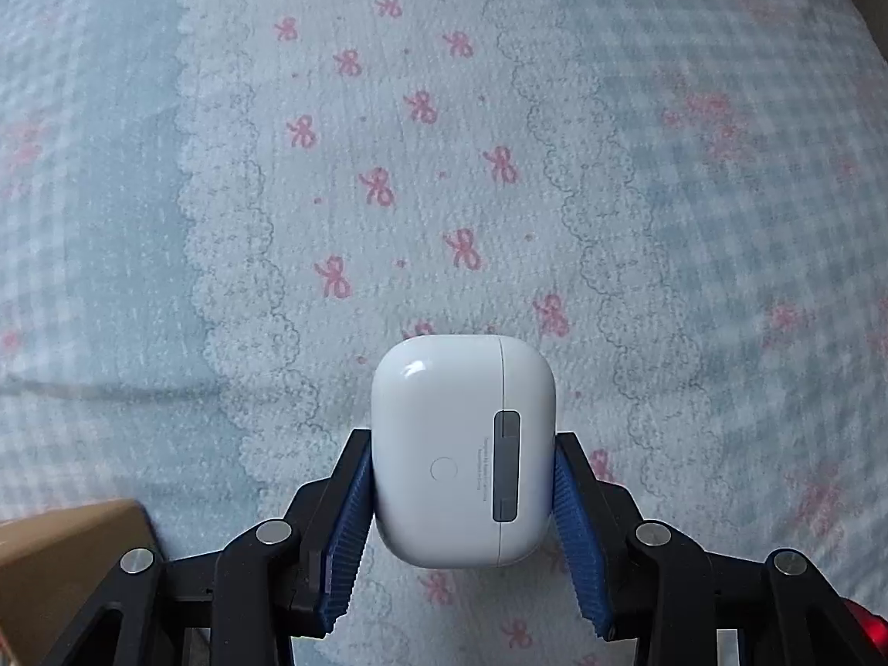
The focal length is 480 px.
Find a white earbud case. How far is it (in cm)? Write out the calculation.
Position in the image: (462, 410)
Edges: (371, 451), (554, 451)
Size in pixels = 554 - 371 = 183 px
True size ~ 4.0 cm
Distance = focal length * true size / size in pixels = 480 * 4.0 / 183 = 10.5 cm
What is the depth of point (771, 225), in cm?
18.6
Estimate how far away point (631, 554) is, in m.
0.07
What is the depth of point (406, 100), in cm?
17.8
